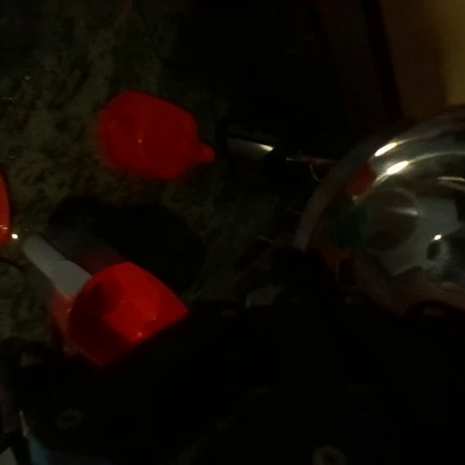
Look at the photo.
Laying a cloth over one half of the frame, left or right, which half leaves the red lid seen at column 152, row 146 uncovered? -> right
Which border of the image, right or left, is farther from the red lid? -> right
